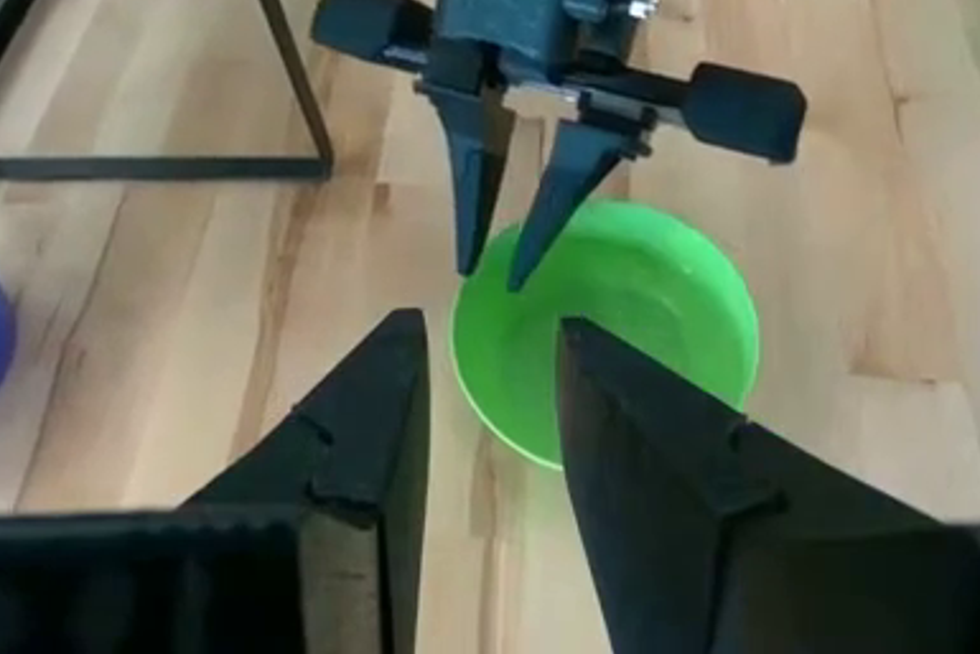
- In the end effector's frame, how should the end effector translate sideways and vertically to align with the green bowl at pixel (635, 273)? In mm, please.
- 83 mm to the right, then 98 mm down
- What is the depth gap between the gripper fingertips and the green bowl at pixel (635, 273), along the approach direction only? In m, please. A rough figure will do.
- about 0.24 m
